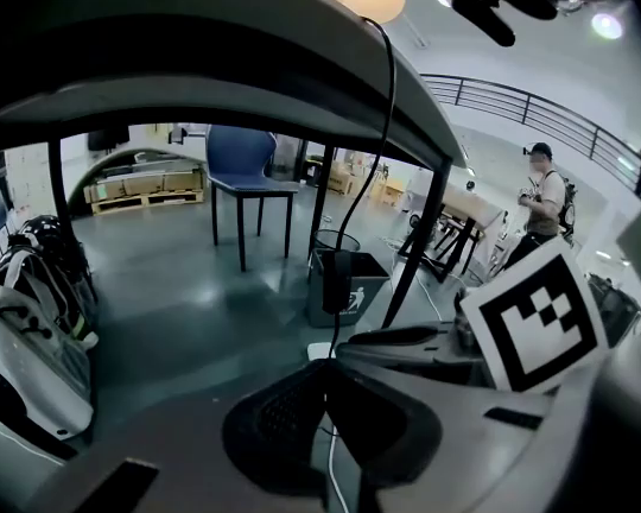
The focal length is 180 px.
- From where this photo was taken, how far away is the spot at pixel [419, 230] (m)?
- I'd estimate 0.526 m.
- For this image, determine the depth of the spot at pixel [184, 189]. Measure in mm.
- 1522 mm, roughly.
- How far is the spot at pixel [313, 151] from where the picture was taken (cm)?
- It's roughly 376.2 cm from the lens.
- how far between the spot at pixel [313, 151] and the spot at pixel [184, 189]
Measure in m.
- Estimated: 3.045 m.
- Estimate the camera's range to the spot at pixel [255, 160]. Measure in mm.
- 1029 mm, roughly.
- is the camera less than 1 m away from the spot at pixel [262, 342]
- yep
